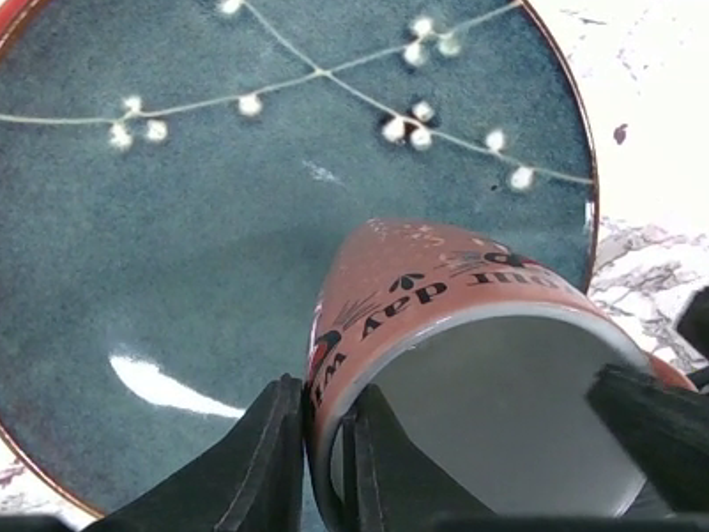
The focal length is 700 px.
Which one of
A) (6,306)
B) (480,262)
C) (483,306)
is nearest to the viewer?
(483,306)

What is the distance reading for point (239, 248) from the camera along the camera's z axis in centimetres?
23.0

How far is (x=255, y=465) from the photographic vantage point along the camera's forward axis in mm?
94

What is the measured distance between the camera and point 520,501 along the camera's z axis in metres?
0.158

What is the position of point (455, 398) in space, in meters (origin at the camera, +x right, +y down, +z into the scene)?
(0.026, 0.034, 0.176)

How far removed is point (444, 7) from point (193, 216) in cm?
10.2

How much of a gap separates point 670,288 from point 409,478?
30.6 centimetres

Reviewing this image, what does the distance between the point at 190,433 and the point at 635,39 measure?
9.74 inches

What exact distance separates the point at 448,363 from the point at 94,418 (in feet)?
0.382

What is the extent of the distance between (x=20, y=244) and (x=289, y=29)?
0.329ft

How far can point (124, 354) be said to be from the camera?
222 mm

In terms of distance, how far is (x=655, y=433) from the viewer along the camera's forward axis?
115 mm

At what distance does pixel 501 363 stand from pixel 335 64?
109 millimetres

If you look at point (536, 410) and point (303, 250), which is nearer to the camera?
point (536, 410)

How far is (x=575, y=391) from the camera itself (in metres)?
0.154

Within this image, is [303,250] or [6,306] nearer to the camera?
[6,306]

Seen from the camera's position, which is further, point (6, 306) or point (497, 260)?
point (6, 306)

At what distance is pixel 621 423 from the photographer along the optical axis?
123mm

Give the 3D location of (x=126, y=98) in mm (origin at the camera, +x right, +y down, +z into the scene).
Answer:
(-65, -48, 201)

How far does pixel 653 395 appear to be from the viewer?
0.385 ft

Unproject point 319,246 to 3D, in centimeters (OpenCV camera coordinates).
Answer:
(-1.2, -0.6, 23.9)

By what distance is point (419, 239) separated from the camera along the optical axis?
0.538 feet

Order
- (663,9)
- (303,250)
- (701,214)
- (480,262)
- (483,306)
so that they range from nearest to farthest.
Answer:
(483,306), (480,262), (303,250), (663,9), (701,214)
